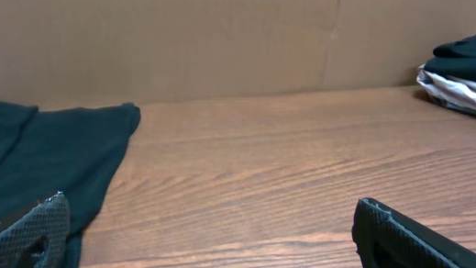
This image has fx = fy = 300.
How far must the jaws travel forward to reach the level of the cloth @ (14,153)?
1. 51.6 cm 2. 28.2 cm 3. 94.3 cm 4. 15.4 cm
2

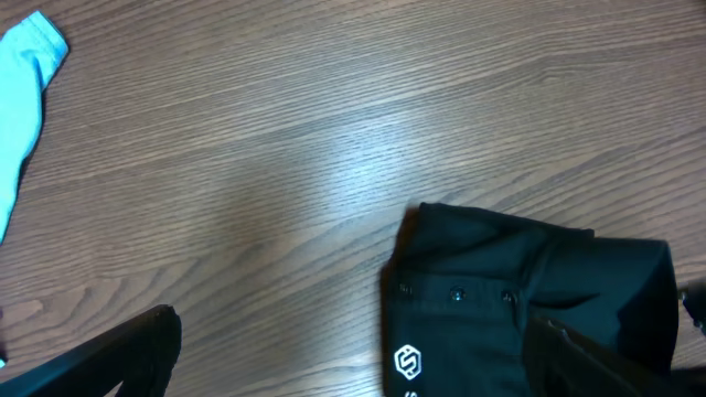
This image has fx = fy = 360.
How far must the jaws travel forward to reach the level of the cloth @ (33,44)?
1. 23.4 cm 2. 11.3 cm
1

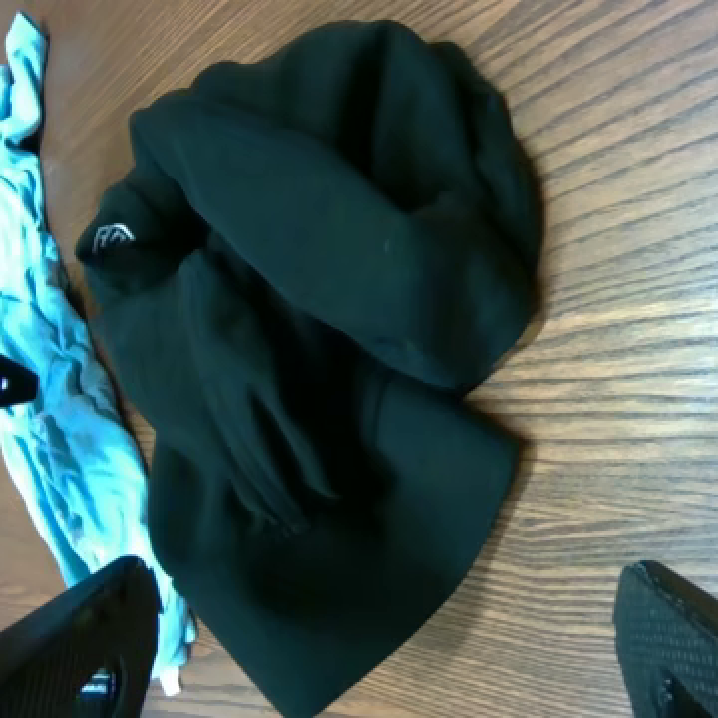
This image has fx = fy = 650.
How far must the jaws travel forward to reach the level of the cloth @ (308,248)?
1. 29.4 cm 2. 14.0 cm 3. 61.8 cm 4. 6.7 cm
2

